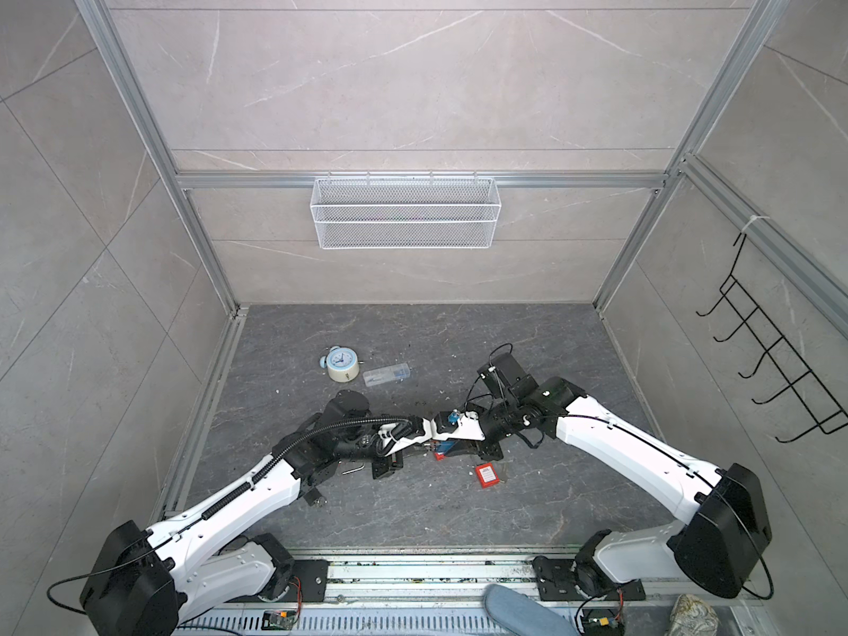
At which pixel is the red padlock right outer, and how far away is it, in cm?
(486, 475), 87.6 cm
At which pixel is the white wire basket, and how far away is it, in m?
(441, 219), 0.956 m
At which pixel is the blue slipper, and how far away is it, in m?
(517, 614), 0.695 m
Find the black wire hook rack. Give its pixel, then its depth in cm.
(830, 416), 58.3 cm
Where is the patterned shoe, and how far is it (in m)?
(690, 616), 0.689 m
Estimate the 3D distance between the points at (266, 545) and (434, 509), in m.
0.353
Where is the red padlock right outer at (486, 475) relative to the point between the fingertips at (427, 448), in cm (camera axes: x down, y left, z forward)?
10.4, -14.5, 14.6
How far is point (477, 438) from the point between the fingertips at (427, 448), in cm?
10.9
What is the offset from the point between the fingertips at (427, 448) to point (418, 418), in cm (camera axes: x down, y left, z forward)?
-7.7, 2.1, -10.0
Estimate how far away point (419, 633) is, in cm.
70.1
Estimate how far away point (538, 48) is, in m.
0.749
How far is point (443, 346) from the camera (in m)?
1.133
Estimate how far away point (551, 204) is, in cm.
100.7
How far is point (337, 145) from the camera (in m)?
0.889
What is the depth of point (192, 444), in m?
0.959
